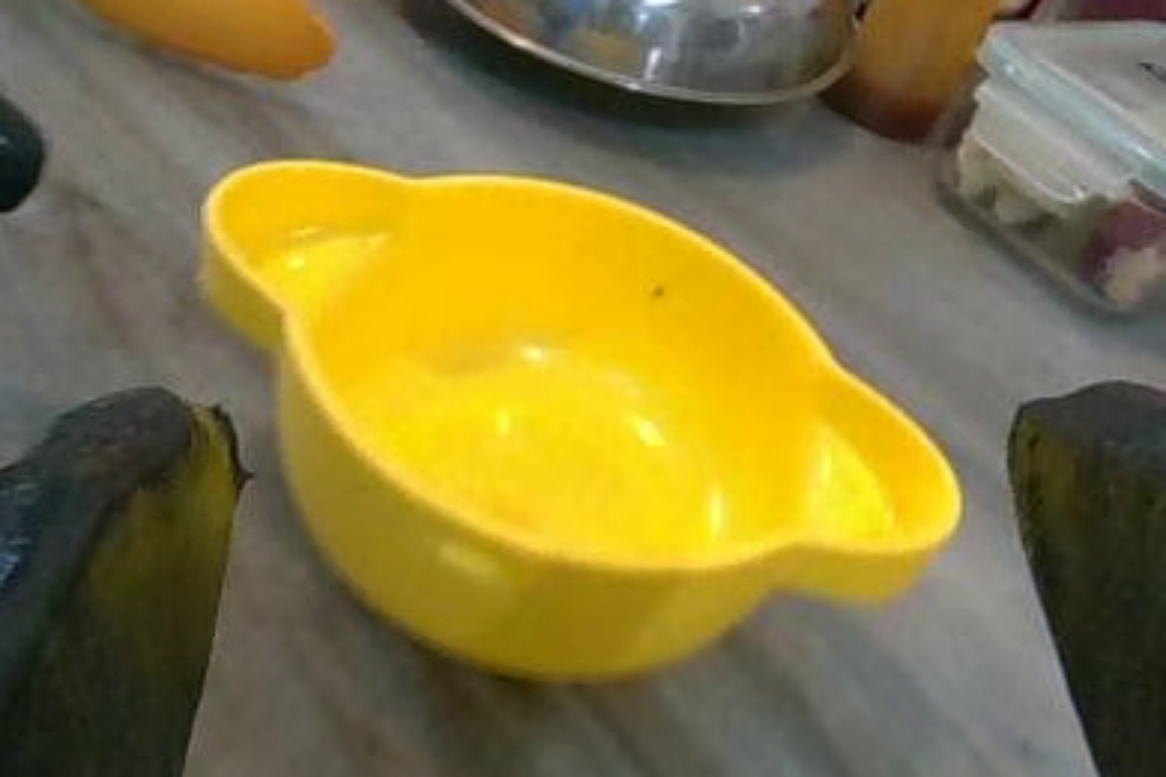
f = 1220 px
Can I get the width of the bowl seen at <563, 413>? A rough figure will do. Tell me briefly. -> Looks like 12 cm.
